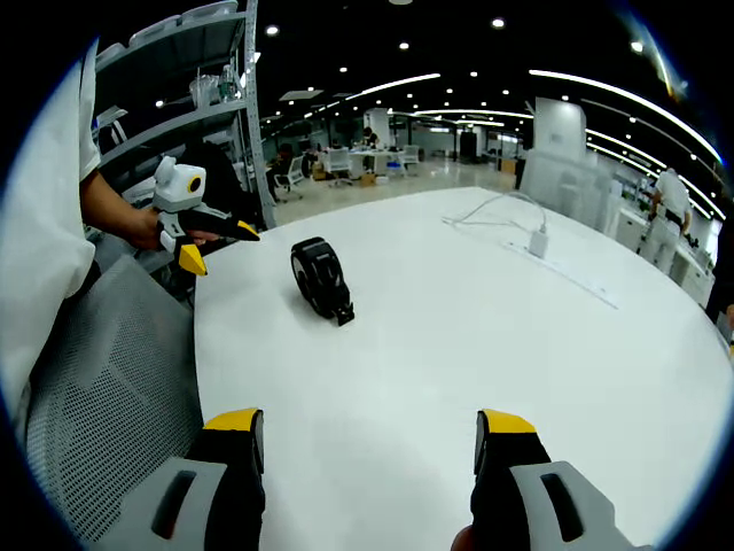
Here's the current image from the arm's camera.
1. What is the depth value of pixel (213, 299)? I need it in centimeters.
~34.5 centimeters
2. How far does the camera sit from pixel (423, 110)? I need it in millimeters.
~4372 millimeters
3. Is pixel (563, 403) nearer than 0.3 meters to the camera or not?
yes
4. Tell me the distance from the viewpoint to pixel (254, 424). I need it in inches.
~3.5 inches
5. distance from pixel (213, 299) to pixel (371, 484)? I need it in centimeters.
~35.6 centimeters
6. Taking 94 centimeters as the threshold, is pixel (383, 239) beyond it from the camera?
no
